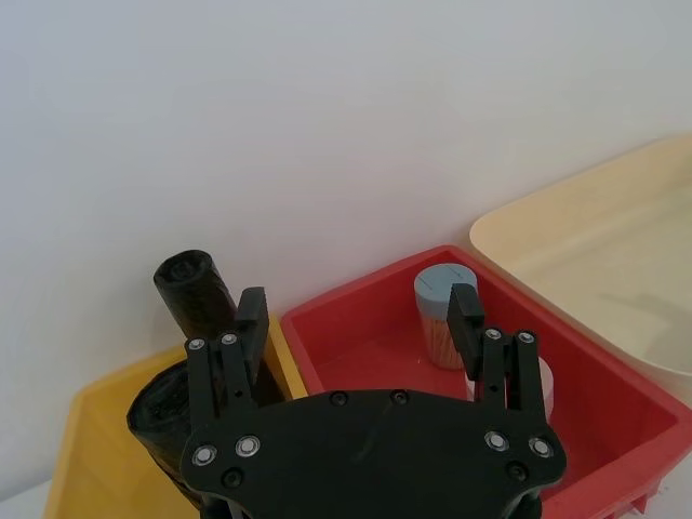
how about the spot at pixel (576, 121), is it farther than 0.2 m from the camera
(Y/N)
Y.
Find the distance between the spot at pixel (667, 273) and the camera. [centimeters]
It's about 41.2 cm away.
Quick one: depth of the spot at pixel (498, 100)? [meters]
Looks like 0.385 m.
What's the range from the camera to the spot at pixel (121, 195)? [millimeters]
About 302 mm from the camera.
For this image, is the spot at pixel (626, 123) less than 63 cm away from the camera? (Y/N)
Y.
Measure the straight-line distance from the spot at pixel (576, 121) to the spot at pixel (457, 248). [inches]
Just about 7.2 in.
